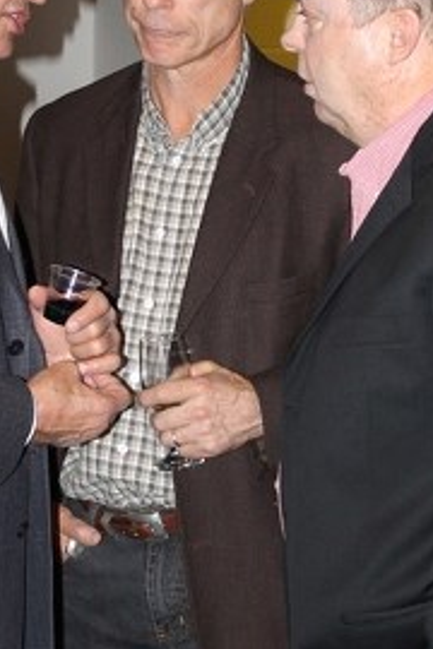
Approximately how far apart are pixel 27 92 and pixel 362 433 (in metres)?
3.77

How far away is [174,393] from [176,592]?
369mm

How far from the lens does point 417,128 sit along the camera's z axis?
180 centimetres

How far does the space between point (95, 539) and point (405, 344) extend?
79 centimetres

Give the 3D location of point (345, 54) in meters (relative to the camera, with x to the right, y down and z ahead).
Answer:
(0.13, -0.28, 1.81)

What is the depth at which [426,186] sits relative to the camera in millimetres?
1717

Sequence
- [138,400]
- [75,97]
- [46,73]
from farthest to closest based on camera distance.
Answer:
[46,73], [75,97], [138,400]

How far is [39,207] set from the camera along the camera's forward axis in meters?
2.54

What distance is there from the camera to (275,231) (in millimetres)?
2348

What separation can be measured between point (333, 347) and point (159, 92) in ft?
2.59

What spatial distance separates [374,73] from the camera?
1805mm

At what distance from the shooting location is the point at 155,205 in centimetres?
241

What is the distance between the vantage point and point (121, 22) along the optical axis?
536cm

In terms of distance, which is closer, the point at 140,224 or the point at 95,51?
the point at 140,224

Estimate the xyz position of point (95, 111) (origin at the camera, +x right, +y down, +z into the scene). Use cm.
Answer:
(-17, -31, 253)

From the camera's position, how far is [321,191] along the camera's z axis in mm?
2377

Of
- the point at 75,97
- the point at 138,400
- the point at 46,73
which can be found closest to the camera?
the point at 138,400

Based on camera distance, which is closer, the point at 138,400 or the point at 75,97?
the point at 138,400

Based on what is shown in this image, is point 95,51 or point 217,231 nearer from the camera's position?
point 217,231

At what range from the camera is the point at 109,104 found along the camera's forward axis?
8.28ft

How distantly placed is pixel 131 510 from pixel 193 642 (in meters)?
0.19

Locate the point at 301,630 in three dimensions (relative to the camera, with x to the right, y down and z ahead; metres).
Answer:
(0.09, 0.32, 1.86)

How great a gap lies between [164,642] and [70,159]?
26.9 inches
